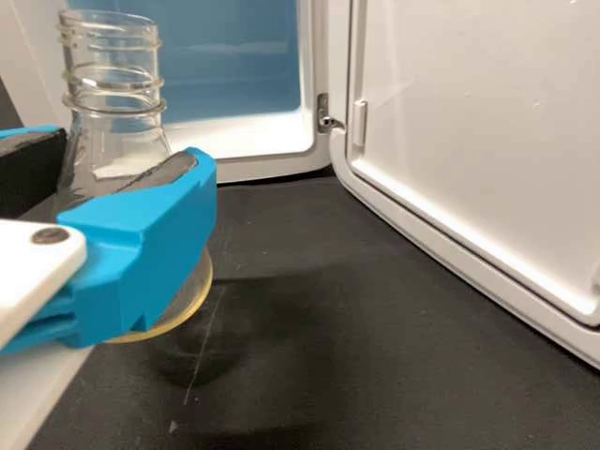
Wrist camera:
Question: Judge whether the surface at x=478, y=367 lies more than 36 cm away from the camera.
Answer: no

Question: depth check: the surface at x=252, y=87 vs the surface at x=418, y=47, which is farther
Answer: surface at x=252, y=87

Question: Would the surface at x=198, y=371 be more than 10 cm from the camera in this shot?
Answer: yes

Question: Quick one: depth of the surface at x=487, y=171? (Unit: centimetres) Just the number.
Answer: 22.7

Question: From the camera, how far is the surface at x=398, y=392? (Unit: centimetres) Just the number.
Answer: 21.6

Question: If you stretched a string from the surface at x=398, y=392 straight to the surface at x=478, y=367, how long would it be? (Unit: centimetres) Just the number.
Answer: 4.7

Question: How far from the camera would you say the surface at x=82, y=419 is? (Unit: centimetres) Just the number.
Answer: 21.4

